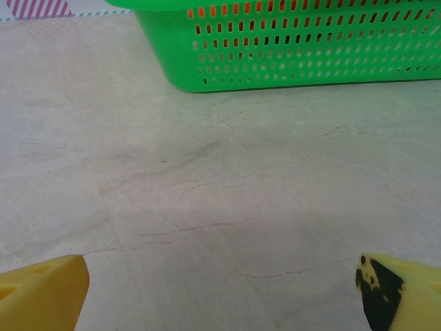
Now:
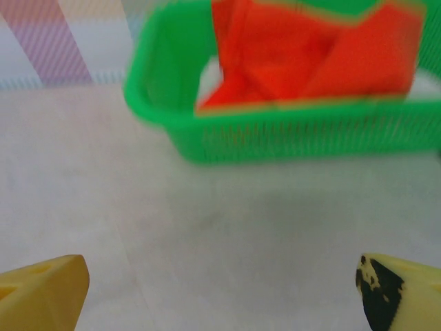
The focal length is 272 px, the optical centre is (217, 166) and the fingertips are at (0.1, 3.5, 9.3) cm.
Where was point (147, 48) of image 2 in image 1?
out of view
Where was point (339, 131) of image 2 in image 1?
[368, 36]
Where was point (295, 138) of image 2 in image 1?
[313, 47]
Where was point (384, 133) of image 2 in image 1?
[426, 42]
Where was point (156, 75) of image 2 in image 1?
out of view
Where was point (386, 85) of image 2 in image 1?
out of view
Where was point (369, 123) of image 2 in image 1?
[410, 23]
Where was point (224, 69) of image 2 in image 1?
out of view
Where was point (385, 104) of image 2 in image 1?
out of view
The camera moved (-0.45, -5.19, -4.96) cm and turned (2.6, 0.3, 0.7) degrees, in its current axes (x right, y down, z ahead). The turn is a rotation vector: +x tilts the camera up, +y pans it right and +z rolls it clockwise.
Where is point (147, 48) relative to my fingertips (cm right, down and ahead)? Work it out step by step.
Match in image 1: out of view, so can't triangulate
Depth by eye ≈ 28.4 cm
Right of the camera = (x - centre x) * depth / focal length = (147 - 217) * 28.4 / 272 = -7.3 cm
Down from the camera = (y - centre y) * depth / focal length = (48 - 166) * 28.4 / 272 = -12.3 cm
Offset = (right, down, depth) - fingertips = (-7.3, -12.3, 28.4) - (0.1, 3.5, 9.3) = (-7.4, -15.8, 19.1) cm
Between the fingers? no
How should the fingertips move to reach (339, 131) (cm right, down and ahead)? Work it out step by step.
Match in image 1: (368, 36)
Lens distortion: small
Without the rotation = (368, 36) rotated by (-2.6, -0.3, -0.7) degrees = (362, 49)
Shift in y = 49 - 131 = -82 px
Pixels from centre = 49 - 166 = -117 px
Depth = (focal length * move down - pixels from centre * move ahead) / shift = (272 * (-5.19) - (-117) * (-4.96)) / (-82) = (-1411.68 - 580.32) / (-82) = -1992 / (-82) = 24.3 cm
Right of the camera = (x - centre x) * depth / focal length = (339 - 217) * 24.3 / 272 = 10.9 cm
Down from the camera = (y - centre y) * depth / focal length = (131 - 166) * 24.3 / 272 = -3.1 cm
Offset = (right, down, depth) - fingertips = (10.9, -3.1, 24.3) - (0.1, 3.5, 9.3) = (10.8, -6.6, 15.0) cm
Between the fingers? no
